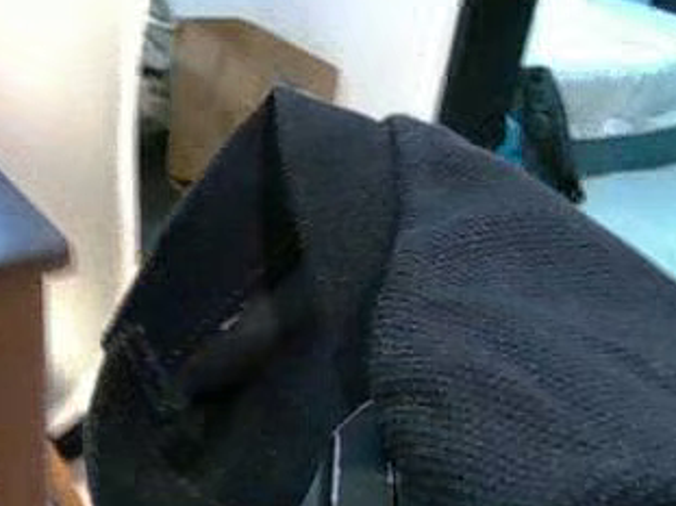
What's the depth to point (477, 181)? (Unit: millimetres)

141 millimetres.

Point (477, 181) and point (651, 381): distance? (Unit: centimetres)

5.1 centimetres.

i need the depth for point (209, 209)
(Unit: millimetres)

155 millimetres.

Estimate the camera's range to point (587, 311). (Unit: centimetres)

11.7 centimetres.

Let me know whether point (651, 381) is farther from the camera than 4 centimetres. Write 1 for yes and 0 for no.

1

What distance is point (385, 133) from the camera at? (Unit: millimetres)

152 millimetres.

